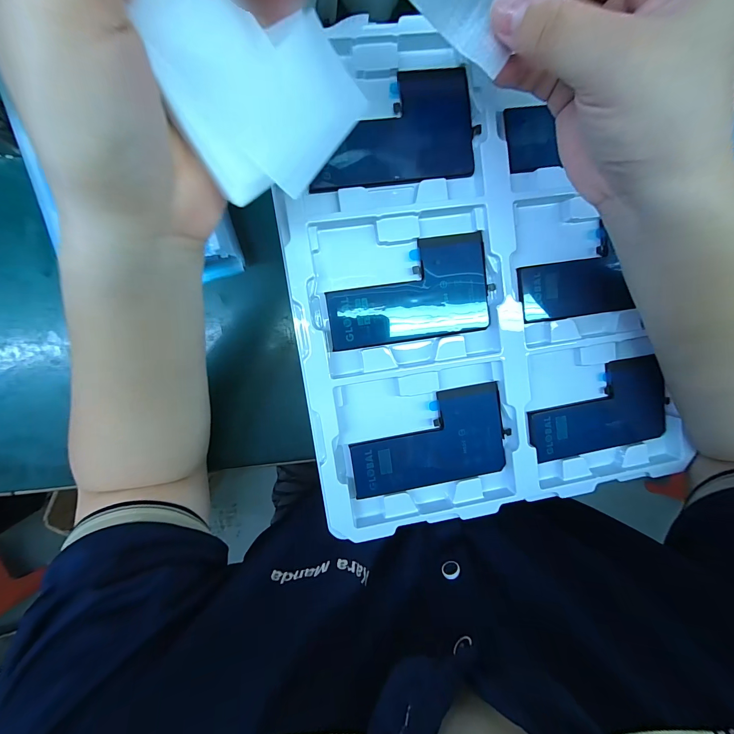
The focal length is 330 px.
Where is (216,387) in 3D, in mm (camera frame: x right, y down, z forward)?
(-149, 20, 324)

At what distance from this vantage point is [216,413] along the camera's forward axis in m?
0.325

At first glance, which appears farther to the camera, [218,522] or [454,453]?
[218,522]

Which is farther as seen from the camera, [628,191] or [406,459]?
[406,459]

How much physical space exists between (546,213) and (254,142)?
201 millimetres

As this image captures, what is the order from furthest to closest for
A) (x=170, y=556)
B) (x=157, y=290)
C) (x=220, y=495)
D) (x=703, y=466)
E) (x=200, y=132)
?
(x=220, y=495) > (x=703, y=466) > (x=170, y=556) > (x=157, y=290) > (x=200, y=132)

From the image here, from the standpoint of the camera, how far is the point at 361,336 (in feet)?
0.719

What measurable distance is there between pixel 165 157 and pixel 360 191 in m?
0.120

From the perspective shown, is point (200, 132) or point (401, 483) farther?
point (401, 483)

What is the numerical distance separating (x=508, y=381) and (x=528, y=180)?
0.138 metres

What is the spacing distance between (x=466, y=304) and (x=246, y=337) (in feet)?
0.708

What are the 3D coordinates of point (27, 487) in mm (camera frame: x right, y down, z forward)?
(-325, 115, 315)

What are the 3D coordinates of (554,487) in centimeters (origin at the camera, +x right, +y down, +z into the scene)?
(13.8, 8.8, 24.1)

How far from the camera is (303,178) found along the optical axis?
13.9 centimetres

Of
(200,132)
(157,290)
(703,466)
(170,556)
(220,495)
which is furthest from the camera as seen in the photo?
(220,495)

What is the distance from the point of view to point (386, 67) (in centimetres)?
20.6

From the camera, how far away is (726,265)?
173 millimetres

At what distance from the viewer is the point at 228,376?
32.7cm

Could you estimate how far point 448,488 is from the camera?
24.0 cm

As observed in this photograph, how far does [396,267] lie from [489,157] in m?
0.090

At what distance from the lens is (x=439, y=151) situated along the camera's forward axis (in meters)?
0.250

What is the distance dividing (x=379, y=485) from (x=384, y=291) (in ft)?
0.434

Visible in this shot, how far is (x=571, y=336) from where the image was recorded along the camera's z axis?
234 mm
